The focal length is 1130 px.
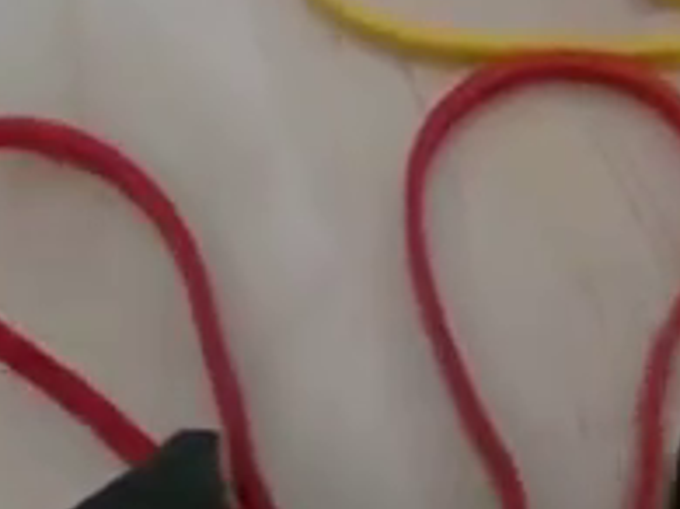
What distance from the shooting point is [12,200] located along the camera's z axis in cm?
9.1

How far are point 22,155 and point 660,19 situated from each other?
0.175ft

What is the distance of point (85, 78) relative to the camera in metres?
0.094

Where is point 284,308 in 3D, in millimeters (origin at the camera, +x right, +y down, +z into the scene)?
(-4, 4, 85)

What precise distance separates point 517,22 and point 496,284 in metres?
0.024

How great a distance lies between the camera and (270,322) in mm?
85

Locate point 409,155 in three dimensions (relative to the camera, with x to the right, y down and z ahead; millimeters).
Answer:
(5, -8, 88)

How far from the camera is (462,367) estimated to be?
82mm

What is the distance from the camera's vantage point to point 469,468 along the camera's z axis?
80 mm

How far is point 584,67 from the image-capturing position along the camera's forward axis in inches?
3.60

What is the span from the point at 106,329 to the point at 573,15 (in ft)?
0.150

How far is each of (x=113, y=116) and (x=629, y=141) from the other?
0.136ft

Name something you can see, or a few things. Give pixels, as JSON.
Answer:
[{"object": "red band", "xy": [465, 395]}]

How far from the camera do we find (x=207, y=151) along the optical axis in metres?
0.091

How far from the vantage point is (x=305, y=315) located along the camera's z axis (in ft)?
0.279
